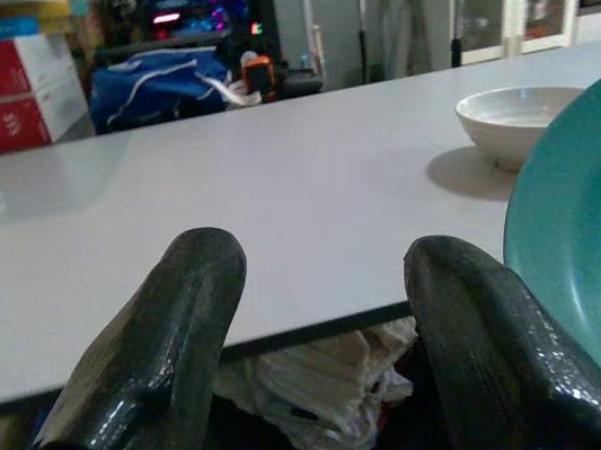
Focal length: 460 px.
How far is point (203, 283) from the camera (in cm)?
7.7
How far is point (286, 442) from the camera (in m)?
0.829
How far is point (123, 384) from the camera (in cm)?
5.8
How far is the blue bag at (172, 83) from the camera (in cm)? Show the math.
True span ≈ 29.6 cm
Opposite edges: (91, 99), (226, 73)
Apparent span = √((226 - 91)² + (99 - 73)²) = 137 px
Depth = focal length × true span / apparent span = 460 × 29.6 / 137 = 99.4 cm
